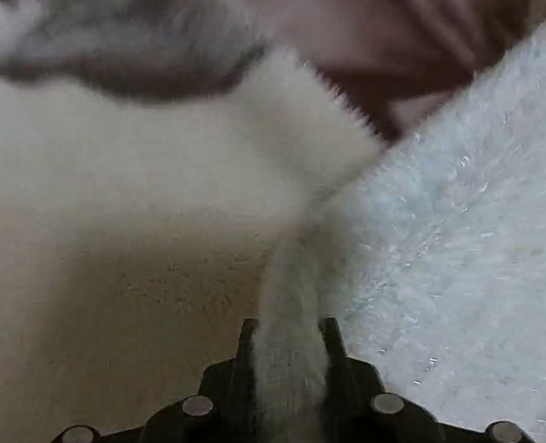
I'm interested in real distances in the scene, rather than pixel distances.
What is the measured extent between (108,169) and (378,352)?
0.160 m

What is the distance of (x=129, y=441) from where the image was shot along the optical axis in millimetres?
70

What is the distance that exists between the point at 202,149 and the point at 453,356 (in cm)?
15.8

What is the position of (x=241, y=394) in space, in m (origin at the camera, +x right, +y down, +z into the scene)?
(-0.007, 0.039, 0.084)

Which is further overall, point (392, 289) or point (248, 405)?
point (392, 289)

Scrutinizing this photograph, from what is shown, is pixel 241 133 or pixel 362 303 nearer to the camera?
pixel 362 303

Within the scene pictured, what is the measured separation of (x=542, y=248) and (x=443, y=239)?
0.062 meters

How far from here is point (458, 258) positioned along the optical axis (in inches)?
5.92

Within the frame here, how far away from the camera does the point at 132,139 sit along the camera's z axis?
201mm

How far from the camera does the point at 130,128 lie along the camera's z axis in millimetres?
202

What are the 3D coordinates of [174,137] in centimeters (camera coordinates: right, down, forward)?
(-5.3, -4.5, 20.4)

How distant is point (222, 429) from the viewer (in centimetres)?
7.4

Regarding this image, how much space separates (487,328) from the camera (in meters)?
0.148

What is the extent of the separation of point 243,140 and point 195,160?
28 mm

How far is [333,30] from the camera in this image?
238 millimetres

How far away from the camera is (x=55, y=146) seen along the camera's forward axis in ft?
0.643

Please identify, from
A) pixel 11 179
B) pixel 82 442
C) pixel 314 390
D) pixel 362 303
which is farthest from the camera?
pixel 11 179

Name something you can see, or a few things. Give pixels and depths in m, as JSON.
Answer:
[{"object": "white fluffy garment", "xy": [502, 240], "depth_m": 0.155}]
